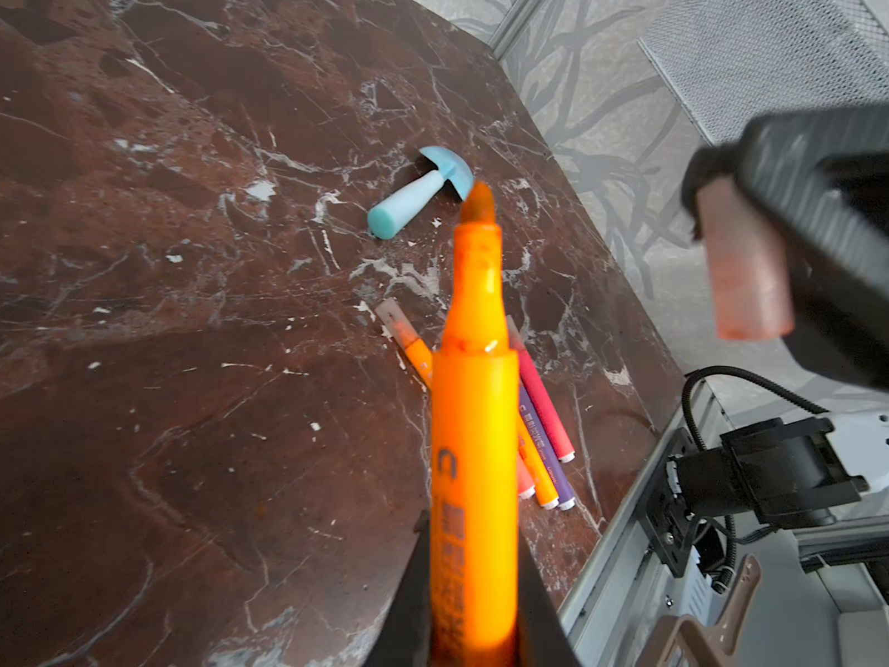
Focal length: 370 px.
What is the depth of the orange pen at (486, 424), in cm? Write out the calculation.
Real span ≈ 1.4 cm
Edges: (431, 424), (516, 424)
Span in pixels = 516 − 431 = 85 px
Depth = focal length × real span / span in pixels = 370 × 1.4 / 85 = 6.1 cm
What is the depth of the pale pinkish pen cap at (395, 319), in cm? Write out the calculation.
Real span ≈ 3.5 cm
Edges: (382, 301), (411, 343)
Span in pixels = √((411 − 382)² + (343 − 301)²) = 51 px
Depth = focal length × real span / span in pixels = 370 × 3.5 / 51 = 25.4 cm
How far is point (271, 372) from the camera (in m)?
0.210
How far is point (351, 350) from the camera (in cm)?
24.9
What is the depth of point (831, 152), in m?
0.078
